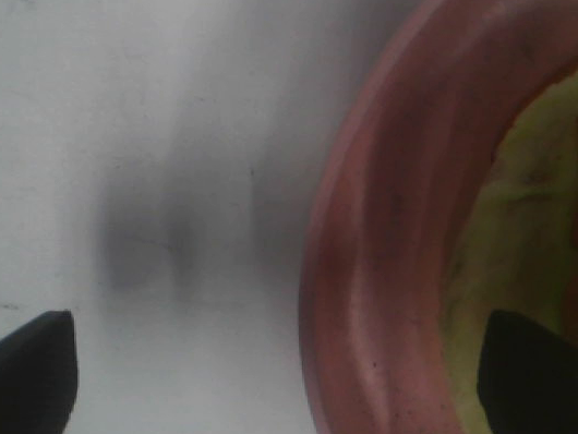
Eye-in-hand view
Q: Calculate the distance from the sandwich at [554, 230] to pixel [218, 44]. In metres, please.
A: 0.094 metres
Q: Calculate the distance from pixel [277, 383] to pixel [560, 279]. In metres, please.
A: 0.084 metres
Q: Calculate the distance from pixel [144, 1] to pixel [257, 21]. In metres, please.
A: 0.029 metres
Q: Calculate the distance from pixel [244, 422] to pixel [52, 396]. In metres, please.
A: 0.075 metres
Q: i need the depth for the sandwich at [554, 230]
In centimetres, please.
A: 12.8 centimetres
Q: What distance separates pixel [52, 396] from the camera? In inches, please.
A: 4.2 inches
